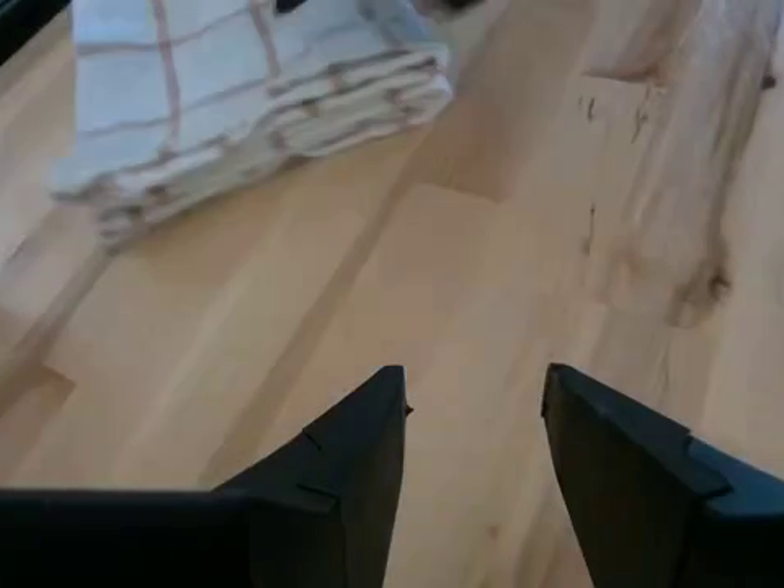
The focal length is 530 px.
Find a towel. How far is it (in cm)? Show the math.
Position in the image: (227, 89)
Edges: (77, 121), (425, 121)
Span in the image = 425 - 77 = 348 px
True span ≈ 17.2 cm
Distance = focal length × true span / span in the image = 530 × 17.2 / 348 = 26.2 cm
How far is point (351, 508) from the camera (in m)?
0.063
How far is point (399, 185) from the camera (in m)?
0.236
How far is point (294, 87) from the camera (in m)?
0.246
